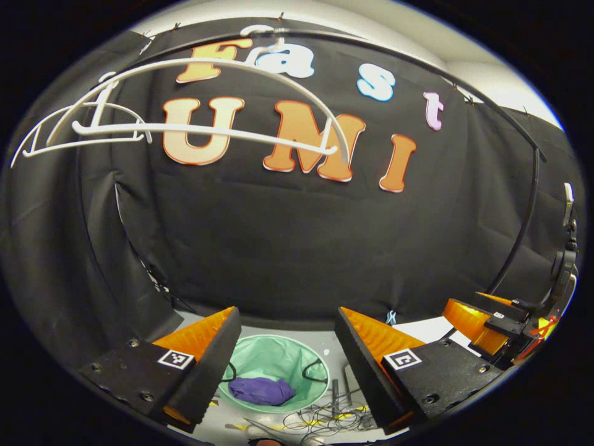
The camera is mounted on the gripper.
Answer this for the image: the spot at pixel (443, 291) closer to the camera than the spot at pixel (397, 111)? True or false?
False.
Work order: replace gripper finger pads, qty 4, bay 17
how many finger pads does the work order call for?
4 finger pads
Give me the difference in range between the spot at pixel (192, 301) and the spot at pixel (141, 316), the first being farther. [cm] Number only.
31.2
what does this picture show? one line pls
A fisheye view from a gripper facing a green basket with a purple cloth in it, in front of a black curtain with "Fast UMI" letters.
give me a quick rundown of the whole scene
A gripper with two orange-and-black fingers points toward a round green basket holding a purple cloth. Behind it hangs a black curtain with big letters reading "Fast UMI", and white hangers are up at the top left. There are loose cables on the floor and another orange-and-black gripper at the right.
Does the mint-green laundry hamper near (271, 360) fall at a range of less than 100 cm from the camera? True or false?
True.
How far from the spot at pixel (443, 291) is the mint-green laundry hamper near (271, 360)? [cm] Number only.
110.1
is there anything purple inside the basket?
Yes, a purple cloth.
